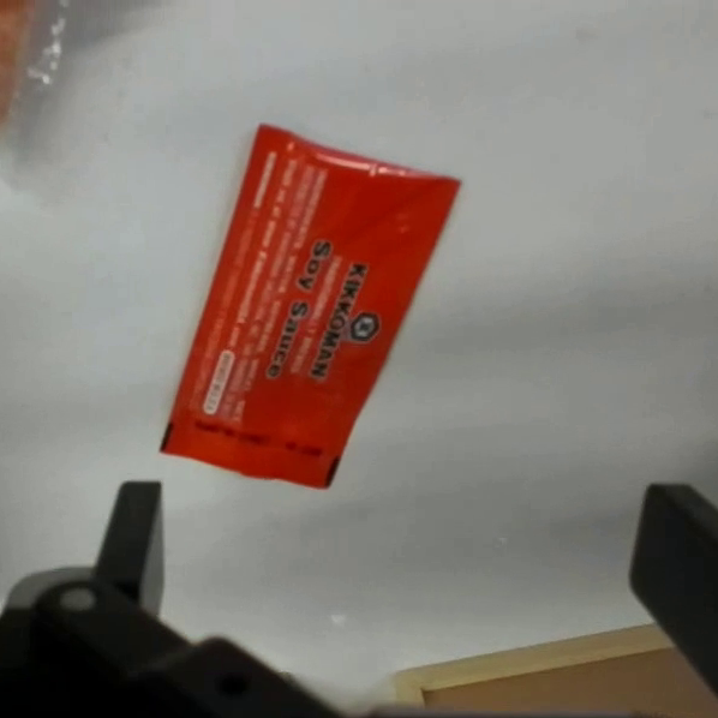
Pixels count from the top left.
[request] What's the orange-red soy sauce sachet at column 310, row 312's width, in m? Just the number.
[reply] 0.045
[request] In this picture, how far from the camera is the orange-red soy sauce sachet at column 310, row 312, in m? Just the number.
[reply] 0.200
